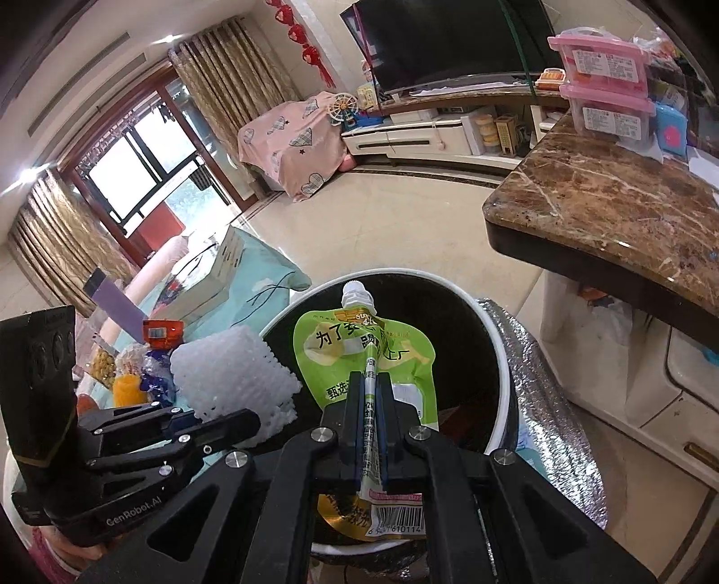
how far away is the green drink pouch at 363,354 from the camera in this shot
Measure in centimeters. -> 12.5 centimetres
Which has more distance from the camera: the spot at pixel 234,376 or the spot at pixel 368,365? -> The spot at pixel 234,376
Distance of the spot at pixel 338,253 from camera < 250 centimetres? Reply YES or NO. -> YES
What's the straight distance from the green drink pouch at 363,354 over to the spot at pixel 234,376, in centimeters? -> 7.8 centimetres
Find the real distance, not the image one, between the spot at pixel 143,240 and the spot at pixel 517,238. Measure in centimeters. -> 346.6 centimetres
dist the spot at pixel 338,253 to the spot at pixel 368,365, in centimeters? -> 109.4 centimetres
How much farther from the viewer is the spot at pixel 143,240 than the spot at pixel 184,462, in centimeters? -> 223.3 centimetres
